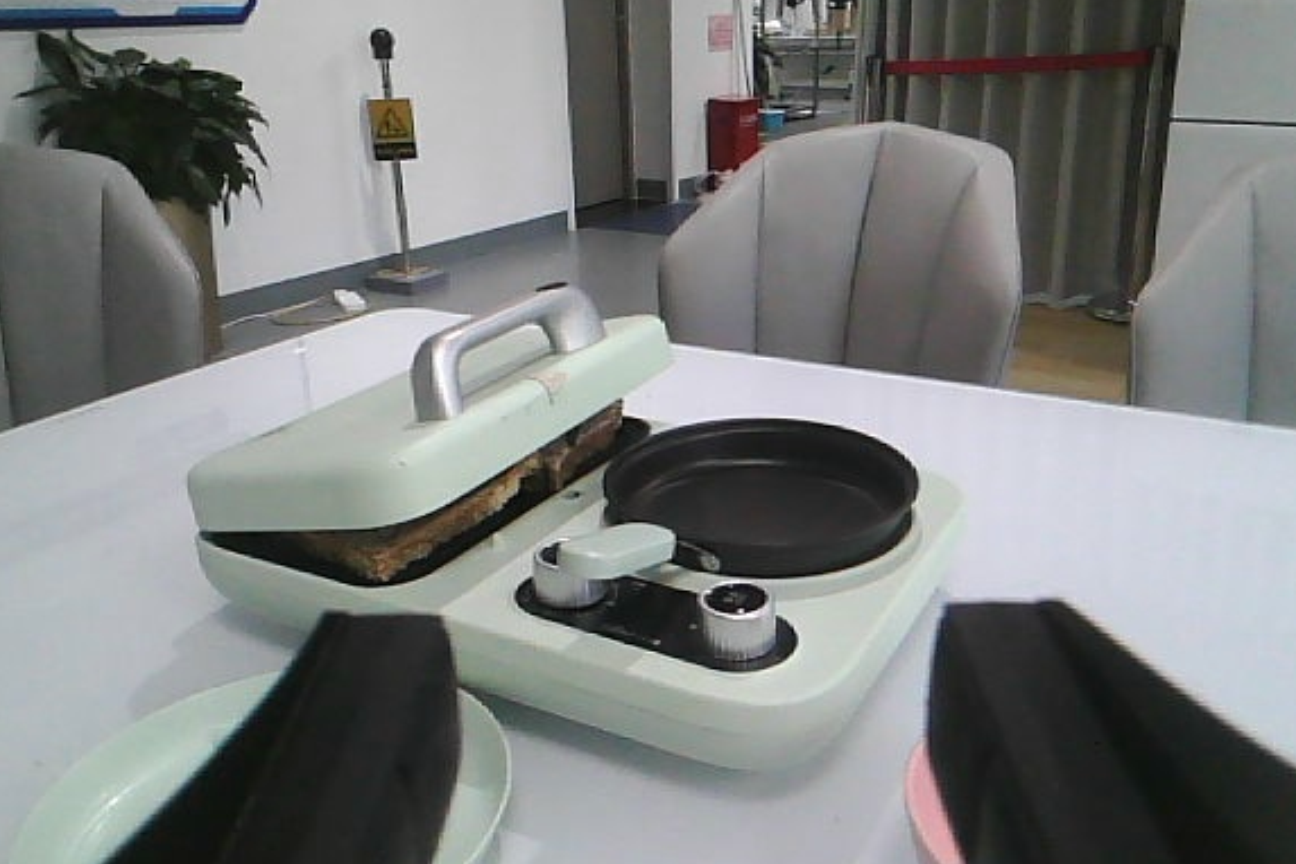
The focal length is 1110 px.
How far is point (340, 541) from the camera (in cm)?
52.8
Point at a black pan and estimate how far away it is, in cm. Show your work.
Location: (781, 496)
Edges: (607, 497), (912, 497)
Apparent size = 912 - 607 = 305 px
True size ≈ 15.6 cm
Distance from the camera = focal length · true size / apparent size = 1110 · 15.6 / 305 = 56.8 cm
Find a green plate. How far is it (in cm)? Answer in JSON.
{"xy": [107, 795], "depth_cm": 46.3}
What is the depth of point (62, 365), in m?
1.506
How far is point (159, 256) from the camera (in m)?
1.455
